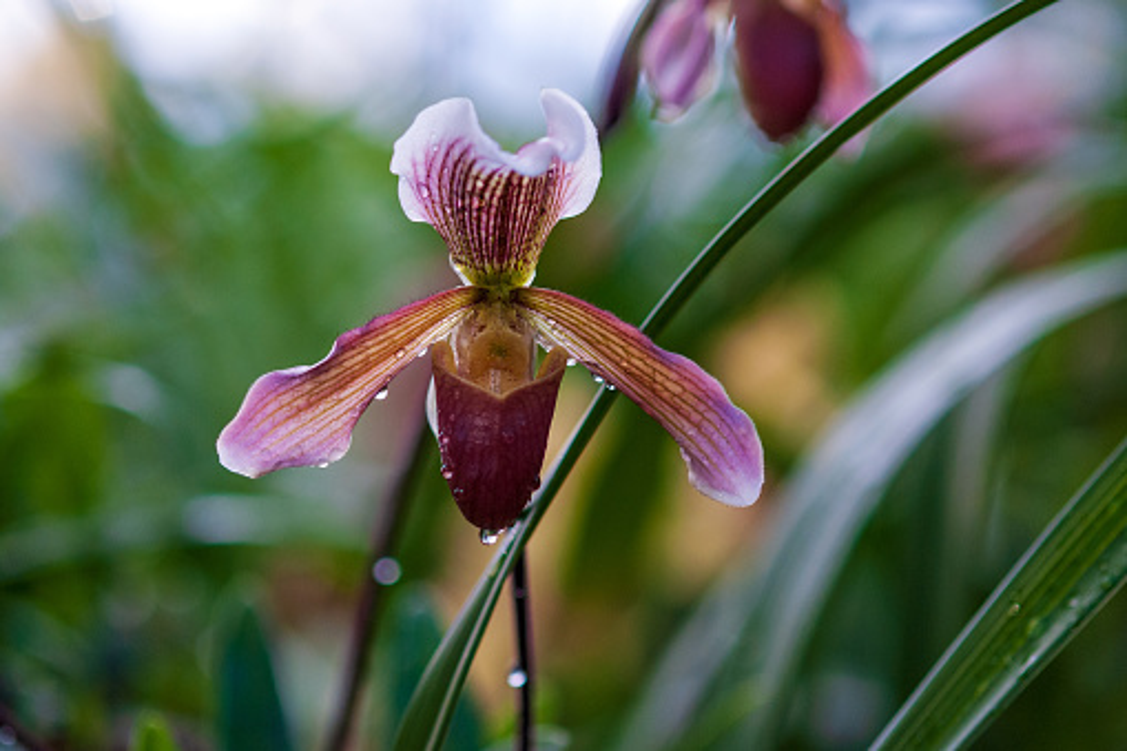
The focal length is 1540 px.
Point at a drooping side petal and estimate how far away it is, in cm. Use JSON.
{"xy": [333, 388], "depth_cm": 26.5}
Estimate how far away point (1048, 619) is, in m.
0.249
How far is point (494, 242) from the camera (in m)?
0.269
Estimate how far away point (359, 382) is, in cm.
26.7
